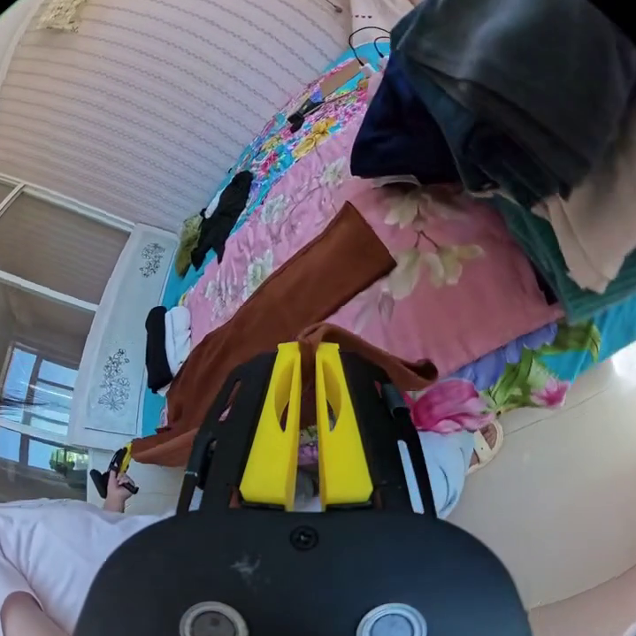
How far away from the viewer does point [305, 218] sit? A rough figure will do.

about 22in

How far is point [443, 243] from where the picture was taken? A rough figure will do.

about 11in

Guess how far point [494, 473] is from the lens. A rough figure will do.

about 19in

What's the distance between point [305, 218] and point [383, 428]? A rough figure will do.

about 22in

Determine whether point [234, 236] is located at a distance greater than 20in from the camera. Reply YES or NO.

YES

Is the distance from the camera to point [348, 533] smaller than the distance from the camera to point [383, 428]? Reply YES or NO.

YES

